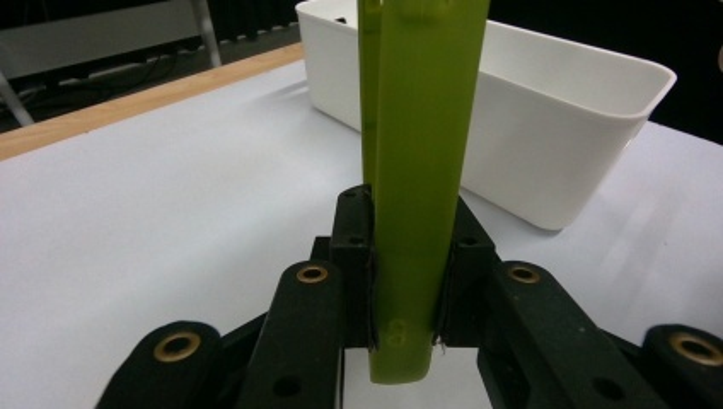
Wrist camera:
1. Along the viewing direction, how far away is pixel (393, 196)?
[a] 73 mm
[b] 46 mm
a
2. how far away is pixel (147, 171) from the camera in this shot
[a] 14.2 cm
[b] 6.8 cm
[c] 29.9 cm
c
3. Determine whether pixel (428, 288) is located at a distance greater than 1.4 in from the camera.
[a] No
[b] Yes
b
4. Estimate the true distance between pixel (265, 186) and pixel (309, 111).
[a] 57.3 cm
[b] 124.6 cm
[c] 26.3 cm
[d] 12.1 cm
d
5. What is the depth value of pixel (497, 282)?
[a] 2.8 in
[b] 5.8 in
a
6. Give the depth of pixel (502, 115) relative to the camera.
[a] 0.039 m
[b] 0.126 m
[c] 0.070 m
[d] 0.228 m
d
